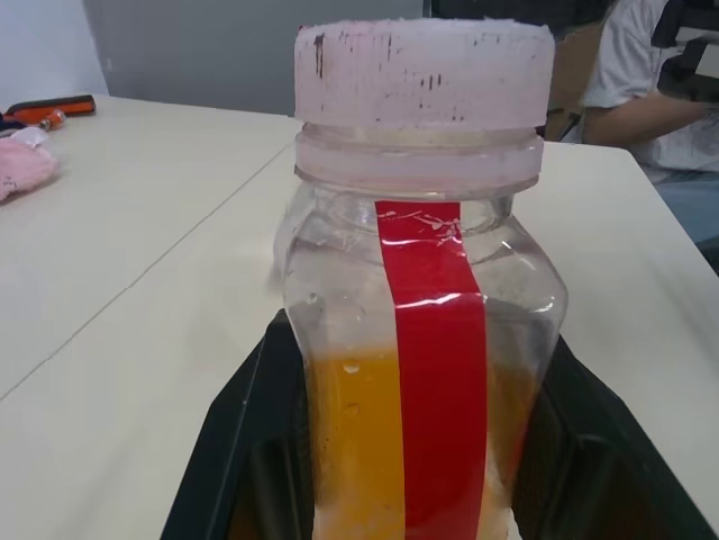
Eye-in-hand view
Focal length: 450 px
The camera sees the spot at pixel (389,129) at a depth of 6 cm.
The distance from the camera to the spot at pixel (518,425) is 7 cm.
The direct distance between the spot at pixel (420,192) and the spot at pixel (333,381) works out to 3 cm.
The range from the camera to the spot at pixel (446,421) is 6 cm.
From the viewpoint of this photo, the spot at pixel (462,500) is 7 cm away.
Measured in 3D, the distance from the spot at pixel (389,129) to the spot at pixel (446,421) is 4 cm.
